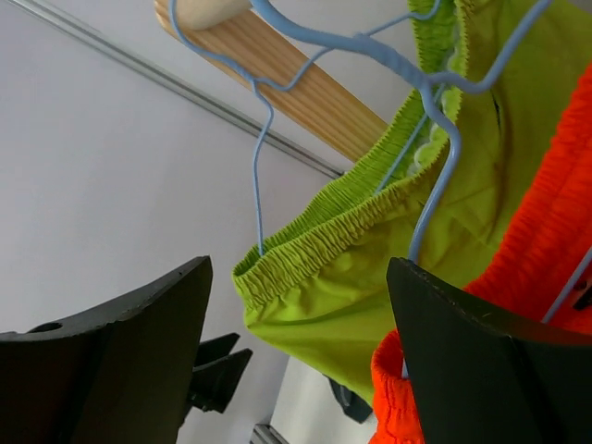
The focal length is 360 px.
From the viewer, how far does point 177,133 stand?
81.5 centimetres

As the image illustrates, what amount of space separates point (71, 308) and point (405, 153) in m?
0.700

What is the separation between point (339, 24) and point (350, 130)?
30.2 centimetres

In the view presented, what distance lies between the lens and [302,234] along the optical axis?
0.317 metres

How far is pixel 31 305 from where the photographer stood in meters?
0.649

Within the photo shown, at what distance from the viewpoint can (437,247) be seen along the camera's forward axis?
1.135 feet

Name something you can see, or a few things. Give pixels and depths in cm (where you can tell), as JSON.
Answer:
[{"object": "orange waistband", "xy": [536, 267], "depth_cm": 18.7}, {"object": "blue hanger", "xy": [435, 110]}, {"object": "lime shorts", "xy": [356, 287], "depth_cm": 32.9}]

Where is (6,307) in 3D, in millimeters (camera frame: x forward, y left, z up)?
(624, 514, -171)

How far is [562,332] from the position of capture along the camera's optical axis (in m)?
0.072

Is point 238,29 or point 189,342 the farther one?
point 238,29

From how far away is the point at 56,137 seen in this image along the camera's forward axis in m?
0.683

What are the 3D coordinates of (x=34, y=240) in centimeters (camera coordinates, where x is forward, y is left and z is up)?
(65.6, 48.4, -5.3)

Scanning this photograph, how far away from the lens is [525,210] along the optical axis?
195 millimetres

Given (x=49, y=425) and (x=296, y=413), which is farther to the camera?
(x=296, y=413)

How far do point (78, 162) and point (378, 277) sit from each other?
0.646 meters

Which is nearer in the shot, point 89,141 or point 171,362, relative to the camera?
point 171,362

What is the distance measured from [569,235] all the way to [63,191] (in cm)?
77.9

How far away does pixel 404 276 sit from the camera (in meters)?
0.131
